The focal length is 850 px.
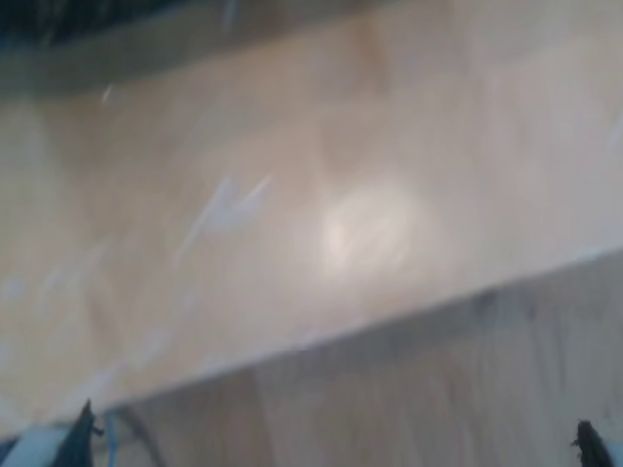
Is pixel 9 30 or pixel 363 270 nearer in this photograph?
pixel 9 30

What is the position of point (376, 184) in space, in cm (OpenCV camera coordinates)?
(2.9, -2.2, 38.1)

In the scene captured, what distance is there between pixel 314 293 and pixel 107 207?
0.097 m

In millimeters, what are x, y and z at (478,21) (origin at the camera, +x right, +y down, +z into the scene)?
(76, -96, 389)

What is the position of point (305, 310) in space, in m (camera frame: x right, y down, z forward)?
(-0.002, 0.034, 0.376)

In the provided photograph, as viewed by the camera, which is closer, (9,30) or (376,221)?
(9,30)

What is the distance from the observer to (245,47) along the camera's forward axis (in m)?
0.383

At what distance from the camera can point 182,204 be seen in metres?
0.377

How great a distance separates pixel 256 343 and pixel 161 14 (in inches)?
5.94

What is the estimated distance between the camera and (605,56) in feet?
1.280

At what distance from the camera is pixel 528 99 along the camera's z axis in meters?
0.387

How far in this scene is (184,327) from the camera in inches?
14.67

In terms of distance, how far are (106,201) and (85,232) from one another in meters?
0.016

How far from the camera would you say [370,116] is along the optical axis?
0.383m

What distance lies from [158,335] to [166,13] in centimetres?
14.1

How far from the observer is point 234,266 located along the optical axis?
1.232ft

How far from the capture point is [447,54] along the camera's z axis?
38.7 centimetres

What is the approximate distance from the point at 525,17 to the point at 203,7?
146mm

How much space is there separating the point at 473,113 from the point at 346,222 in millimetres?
76

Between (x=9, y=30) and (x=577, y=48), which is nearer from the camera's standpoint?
(x=9, y=30)

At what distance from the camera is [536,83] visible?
1.272 ft
